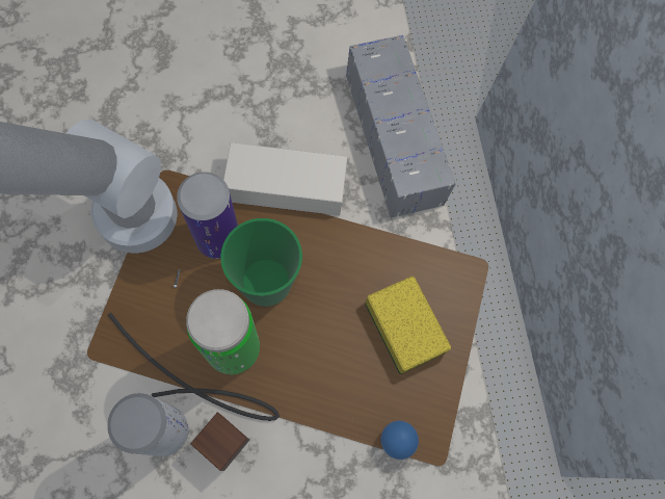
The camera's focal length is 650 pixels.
- Please identify which of the ball at (399, 440) and the can at (147, 426) is nearest the camera.
- The can
- If I drew a straight line from the block at (219, 442) to the can at (147, 426), how long would it be? No need to be exact.
- 11 centimeters
- Give the 3D distance separating the spot at pixel (314, 22) and the spot at pixel (455, 317). No need to be exact.
- 44 centimeters
- What's the distance to the spot at pixel (314, 22) from the camera position? No need to be exact.
- 89 centimeters
- Using depth, how far is the jar at (223, 331) from the spot at pixel (274, 244)? No need to be exact.
- 16 centimeters
- What's farther from the viewpoint: the spot at pixel (455, 317) or the jar at (223, 331)?
- The spot at pixel (455, 317)
- Let me know the depth of the block at (219, 442). No need to be exact.
- 67 centimeters
- the spot at pixel (68, 97) or the spot at pixel (403, 365) nearer to camera
- The spot at pixel (403, 365)
